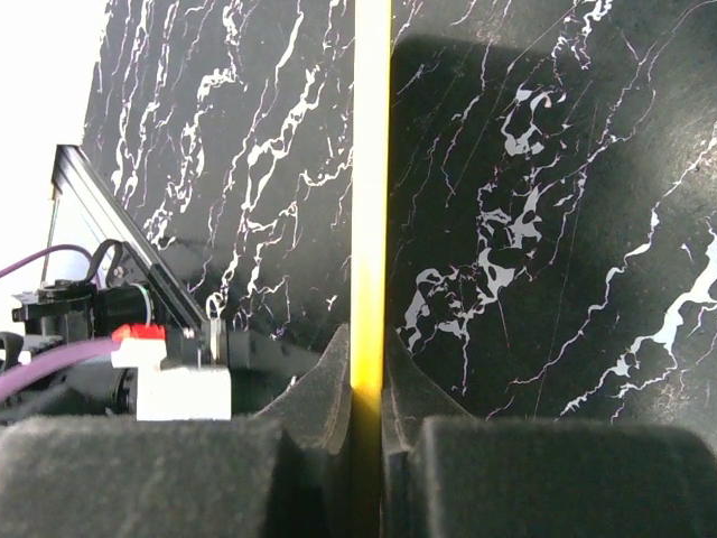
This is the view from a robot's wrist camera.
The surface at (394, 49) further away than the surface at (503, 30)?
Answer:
yes
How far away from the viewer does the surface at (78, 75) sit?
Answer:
67.1 cm
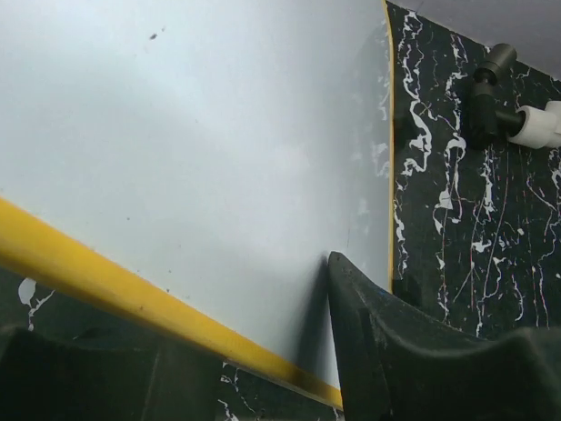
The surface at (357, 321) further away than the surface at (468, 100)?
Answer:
no
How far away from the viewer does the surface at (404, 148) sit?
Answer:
36.0 cm
